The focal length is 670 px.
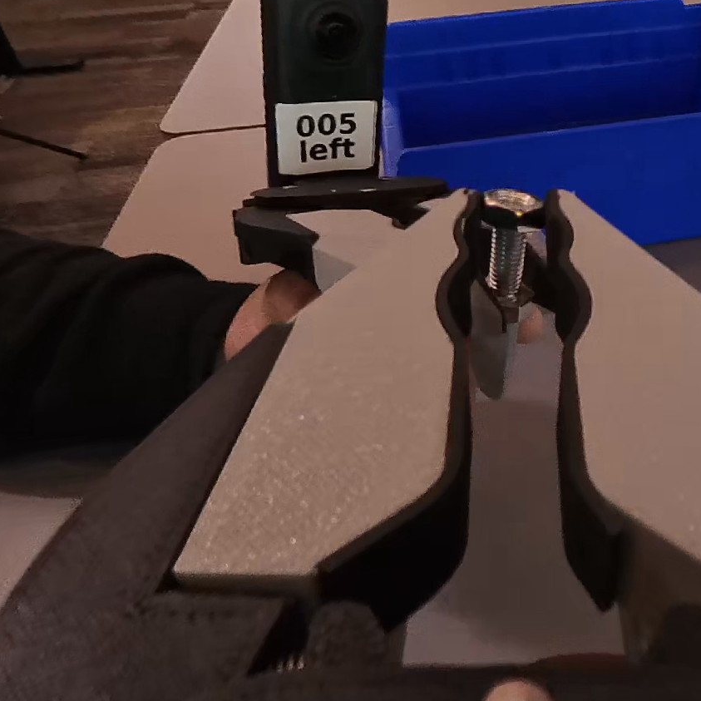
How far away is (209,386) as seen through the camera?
94 mm

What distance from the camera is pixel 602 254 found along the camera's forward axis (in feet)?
0.335

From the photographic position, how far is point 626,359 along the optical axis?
8.3 centimetres

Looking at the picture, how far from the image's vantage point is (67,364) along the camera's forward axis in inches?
14.54

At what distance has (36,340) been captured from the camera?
367mm

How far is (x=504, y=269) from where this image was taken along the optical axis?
14.1cm

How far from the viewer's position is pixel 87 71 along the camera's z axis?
2930 mm

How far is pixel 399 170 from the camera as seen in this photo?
0.368 meters
